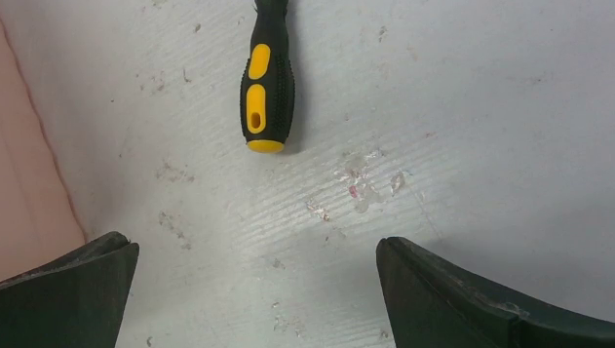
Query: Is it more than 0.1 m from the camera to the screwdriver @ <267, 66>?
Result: yes
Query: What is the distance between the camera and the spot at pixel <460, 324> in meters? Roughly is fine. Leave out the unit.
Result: 0.09
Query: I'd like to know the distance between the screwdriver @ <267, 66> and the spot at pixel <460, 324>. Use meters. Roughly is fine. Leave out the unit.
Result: 0.14
